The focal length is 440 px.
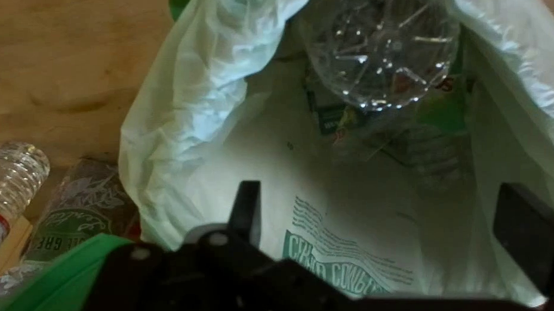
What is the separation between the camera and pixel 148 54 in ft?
1.397

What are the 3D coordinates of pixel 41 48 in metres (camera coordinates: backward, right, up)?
(-0.432, -0.227, 0.104)

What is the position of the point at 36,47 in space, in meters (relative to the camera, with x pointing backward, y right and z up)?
(-0.432, -0.232, 0.105)

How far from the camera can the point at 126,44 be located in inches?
16.55

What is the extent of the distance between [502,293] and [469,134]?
11.1cm

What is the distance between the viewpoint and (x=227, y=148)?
9.96 inches

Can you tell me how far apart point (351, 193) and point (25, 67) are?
0.350 meters

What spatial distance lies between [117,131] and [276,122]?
268mm

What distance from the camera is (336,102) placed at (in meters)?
0.320

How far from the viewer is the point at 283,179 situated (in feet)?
0.942

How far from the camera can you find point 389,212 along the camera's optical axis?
1.095ft

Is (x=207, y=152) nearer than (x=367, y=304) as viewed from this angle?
No

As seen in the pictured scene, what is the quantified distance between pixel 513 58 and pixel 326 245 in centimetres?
17.2

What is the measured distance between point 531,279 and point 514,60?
88 millimetres

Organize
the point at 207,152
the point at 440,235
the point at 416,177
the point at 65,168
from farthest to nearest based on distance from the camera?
the point at 65,168, the point at 416,177, the point at 440,235, the point at 207,152

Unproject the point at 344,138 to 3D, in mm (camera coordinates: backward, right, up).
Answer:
(-346, 54, 14)

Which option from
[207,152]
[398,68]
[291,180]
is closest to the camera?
[398,68]

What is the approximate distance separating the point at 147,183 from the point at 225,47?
7.6 centimetres

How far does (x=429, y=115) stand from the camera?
12.68 inches

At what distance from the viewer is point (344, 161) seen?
0.341 meters

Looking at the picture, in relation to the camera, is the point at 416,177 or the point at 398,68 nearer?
the point at 398,68

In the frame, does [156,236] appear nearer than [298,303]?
No

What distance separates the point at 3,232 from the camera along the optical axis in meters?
0.460
